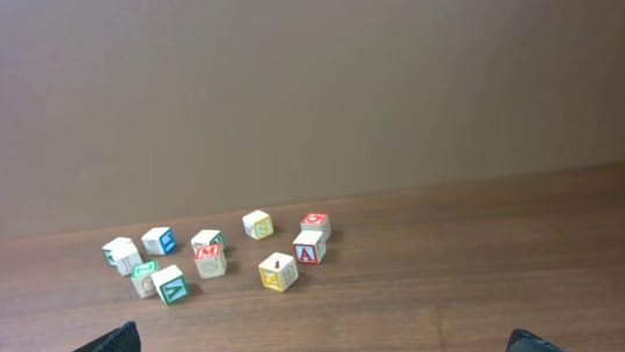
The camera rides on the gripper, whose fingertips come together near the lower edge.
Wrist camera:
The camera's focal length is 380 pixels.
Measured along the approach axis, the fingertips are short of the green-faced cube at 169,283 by 28.6cm.
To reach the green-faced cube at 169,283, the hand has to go left.
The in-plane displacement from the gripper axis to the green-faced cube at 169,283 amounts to 17.7cm to the left and 18.8cm down.
